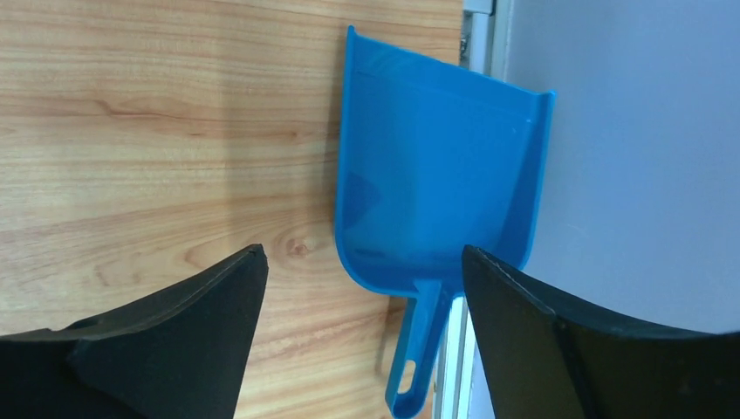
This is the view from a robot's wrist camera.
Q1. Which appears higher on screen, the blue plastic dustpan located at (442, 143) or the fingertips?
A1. the blue plastic dustpan located at (442, 143)

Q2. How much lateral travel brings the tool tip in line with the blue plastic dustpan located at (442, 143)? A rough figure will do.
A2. 5 centimetres to the right

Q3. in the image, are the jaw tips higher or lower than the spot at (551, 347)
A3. higher

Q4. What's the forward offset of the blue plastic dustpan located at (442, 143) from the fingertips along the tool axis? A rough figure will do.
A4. 7 centimetres

